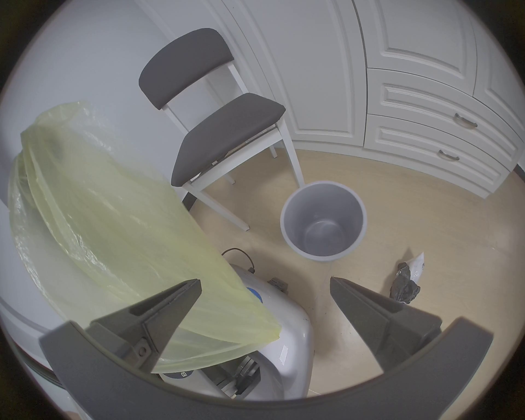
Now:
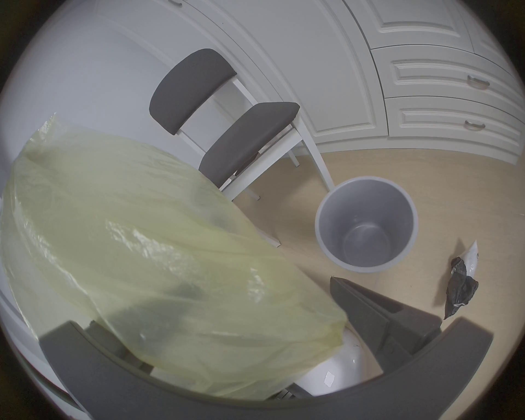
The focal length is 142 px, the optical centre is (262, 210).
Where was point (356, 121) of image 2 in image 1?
[336, 128]
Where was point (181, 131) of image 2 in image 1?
[167, 107]
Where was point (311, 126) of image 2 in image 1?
[295, 123]
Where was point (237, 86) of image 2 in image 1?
[231, 71]
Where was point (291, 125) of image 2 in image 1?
[274, 125]
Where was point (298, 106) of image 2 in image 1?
[284, 108]
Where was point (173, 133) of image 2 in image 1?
[159, 108]
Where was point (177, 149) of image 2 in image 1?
[159, 123]
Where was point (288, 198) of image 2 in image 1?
[261, 187]
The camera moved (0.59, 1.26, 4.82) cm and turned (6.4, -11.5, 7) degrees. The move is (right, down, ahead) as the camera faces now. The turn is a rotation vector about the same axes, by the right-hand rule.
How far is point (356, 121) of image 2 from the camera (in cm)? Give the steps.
Same point in image 1: (336, 128)
Lens distortion: too large to triangulate
Estimated depth ≈ 47.2 cm
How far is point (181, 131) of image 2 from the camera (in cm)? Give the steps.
Same point in image 1: (167, 107)
Lens distortion: too large to triangulate
Estimated depth ≈ 54.0 cm
